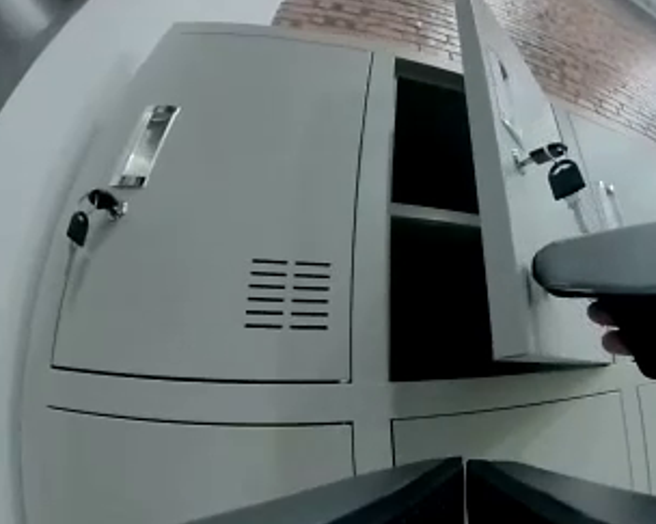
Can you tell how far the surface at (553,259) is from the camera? Approximately 0.128 metres.
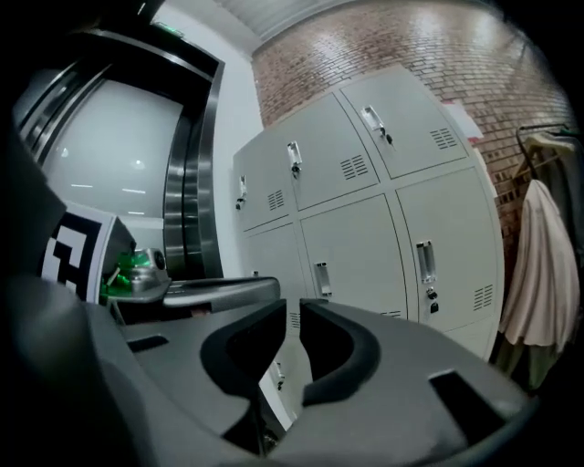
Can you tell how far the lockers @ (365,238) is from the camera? Approximately 0.343 metres.
